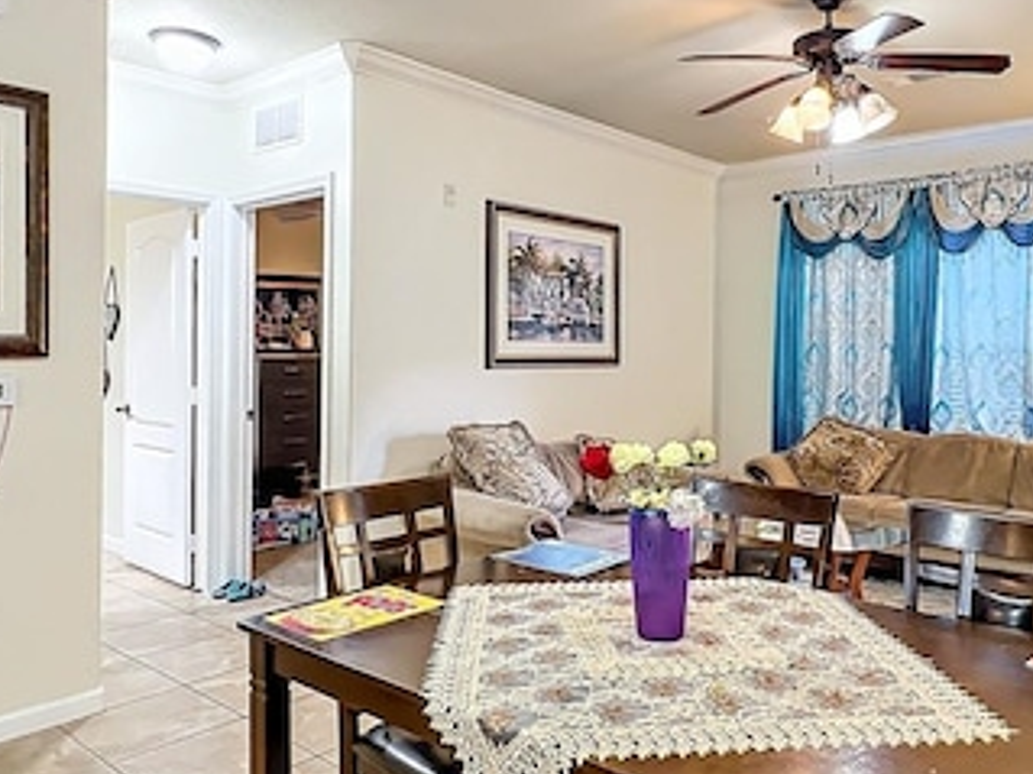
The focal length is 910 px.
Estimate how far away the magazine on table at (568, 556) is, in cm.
226.2
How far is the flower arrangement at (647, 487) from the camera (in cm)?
173.2
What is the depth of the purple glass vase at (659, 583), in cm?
161.7
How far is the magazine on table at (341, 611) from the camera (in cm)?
182.0
